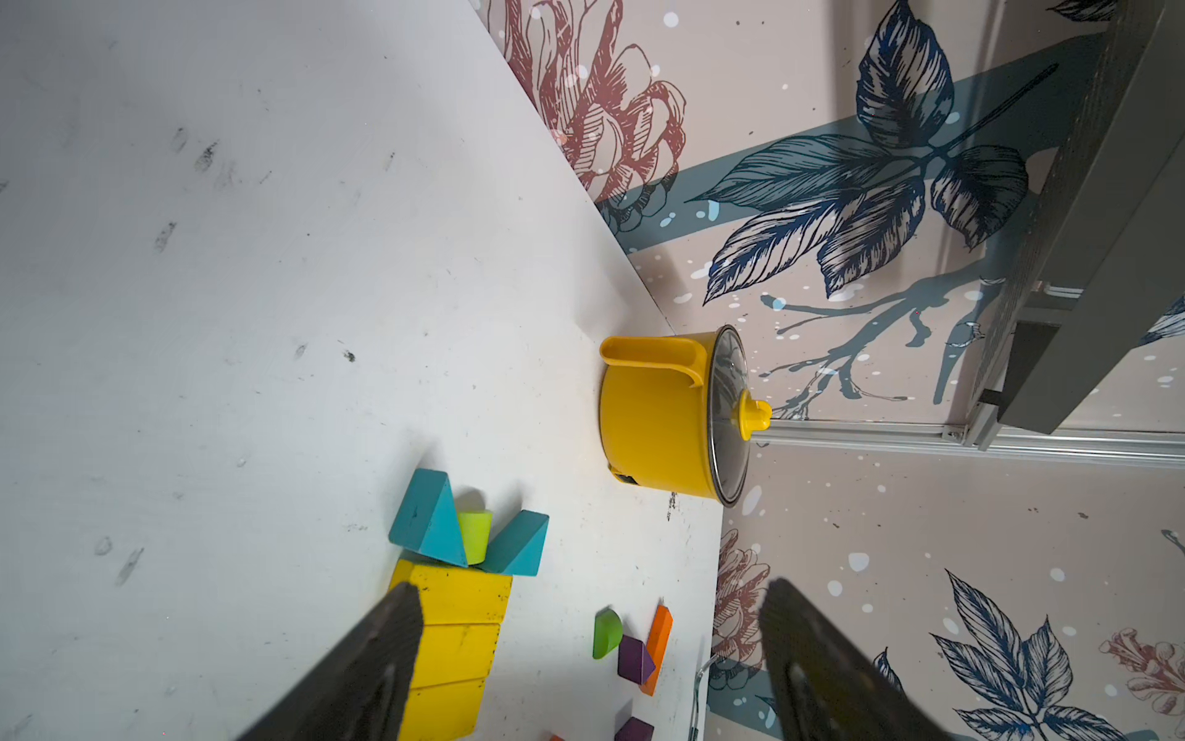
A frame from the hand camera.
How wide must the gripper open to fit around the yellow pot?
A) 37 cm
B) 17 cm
B
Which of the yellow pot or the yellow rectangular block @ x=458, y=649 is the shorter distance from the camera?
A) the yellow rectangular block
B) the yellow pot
A
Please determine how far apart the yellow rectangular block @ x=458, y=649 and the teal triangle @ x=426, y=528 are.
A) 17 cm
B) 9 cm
B
